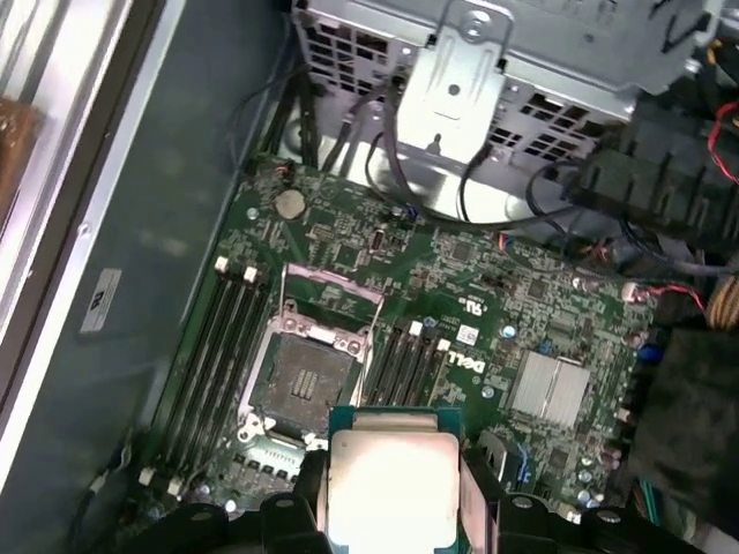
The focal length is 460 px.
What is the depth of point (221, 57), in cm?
23.1
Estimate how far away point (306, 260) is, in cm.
31.9
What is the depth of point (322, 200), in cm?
32.1
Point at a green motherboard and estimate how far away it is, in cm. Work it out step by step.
Location: (493, 337)
Endpoints: (187, 327), (610, 470)
Size in pixels = √((610 − 187)² + (470 − 327)²) = 447 px
Physical size ≈ 30.8 cm
Depth = focal length × physical size / size in pixels = 460 × 30.8 / 447 = 31.7 cm
